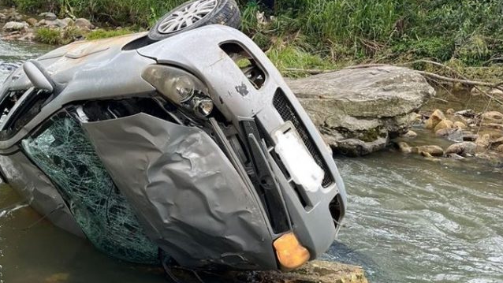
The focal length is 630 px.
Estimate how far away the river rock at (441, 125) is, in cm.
878.9
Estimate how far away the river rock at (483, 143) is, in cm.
799.2
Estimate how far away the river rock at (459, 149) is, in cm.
777.7
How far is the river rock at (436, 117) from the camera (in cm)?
898.4
